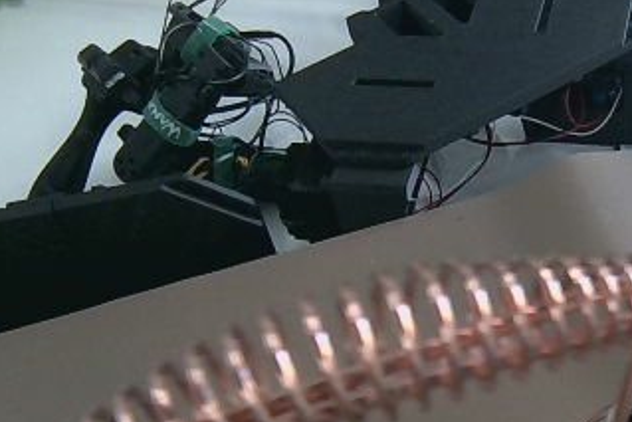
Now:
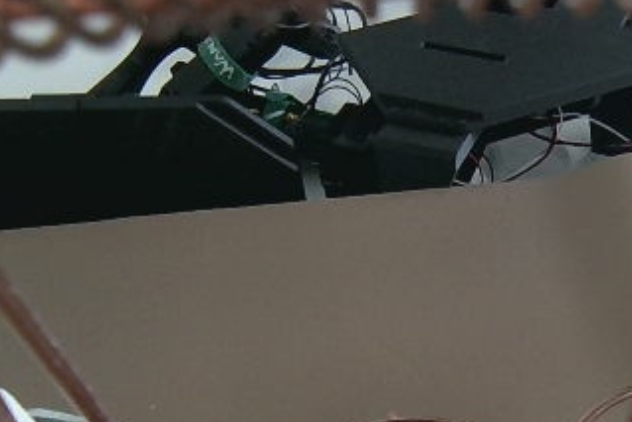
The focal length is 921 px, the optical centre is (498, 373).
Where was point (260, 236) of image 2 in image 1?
[241, 297]
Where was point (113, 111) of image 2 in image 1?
[86, 206]
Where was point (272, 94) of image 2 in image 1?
[218, 139]
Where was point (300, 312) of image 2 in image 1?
hidden
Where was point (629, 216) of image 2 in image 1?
[570, 218]
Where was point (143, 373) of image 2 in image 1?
out of view
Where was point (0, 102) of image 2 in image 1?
out of view
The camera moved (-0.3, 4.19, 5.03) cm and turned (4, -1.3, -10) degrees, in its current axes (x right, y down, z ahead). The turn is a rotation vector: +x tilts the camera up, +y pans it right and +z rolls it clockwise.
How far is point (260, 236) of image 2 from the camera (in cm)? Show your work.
Match in image 1: (241, 297)
Lens distortion: small
Corrected for the turn = (241, 297) rotated by (-4, 1.3, 10) degrees = (276, 320)
Disparity in y = 320 - 236 = 84 px
Pixels from centre = 320 - 373 = -53 px
Depth = (focal length × move down - pixels from centre × move ahead) / disparity = (921 × 4.19 - (-53) × 5.03) / 84 = (3858.99 - (-266.59)) / 84 = 4125.58 / 84 = 49.1 cm
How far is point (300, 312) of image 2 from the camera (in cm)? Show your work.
Match in image 1: hidden, so can't triangulate
Estimated depth ≈ 45.9 cm
